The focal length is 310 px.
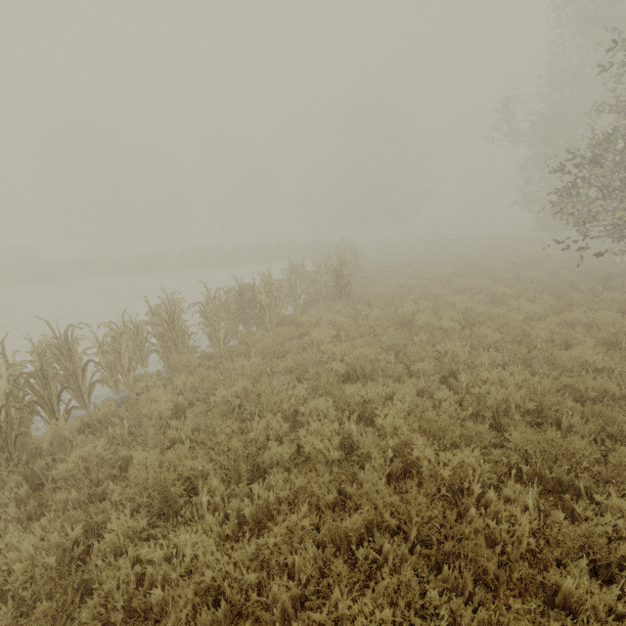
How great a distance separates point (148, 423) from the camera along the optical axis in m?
5.31

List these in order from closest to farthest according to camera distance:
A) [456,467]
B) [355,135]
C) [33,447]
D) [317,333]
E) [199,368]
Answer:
[456,467] → [33,447] → [199,368] → [317,333] → [355,135]

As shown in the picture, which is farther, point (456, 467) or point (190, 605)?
point (456, 467)

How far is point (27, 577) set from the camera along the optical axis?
2764mm

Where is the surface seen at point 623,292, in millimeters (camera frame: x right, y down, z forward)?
(10410, -672, 10492)

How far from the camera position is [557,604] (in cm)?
260

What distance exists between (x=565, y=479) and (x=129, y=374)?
753 centimetres

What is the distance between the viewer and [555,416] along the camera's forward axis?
4816 mm

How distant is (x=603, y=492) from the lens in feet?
11.5

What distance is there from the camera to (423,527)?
10.7 ft

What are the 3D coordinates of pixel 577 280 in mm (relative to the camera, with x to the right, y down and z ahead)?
(10150, -1257, 12008)

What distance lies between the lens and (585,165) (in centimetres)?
963

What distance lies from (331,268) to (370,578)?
10325mm

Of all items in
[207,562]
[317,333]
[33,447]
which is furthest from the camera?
[317,333]

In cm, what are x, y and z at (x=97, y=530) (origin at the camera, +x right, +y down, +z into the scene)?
(-247, 249, 359)

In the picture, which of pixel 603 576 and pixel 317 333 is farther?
pixel 317 333

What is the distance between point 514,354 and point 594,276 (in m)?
10.2

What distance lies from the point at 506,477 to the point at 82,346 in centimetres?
1330

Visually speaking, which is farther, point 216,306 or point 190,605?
point 216,306

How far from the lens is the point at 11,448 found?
4.44m
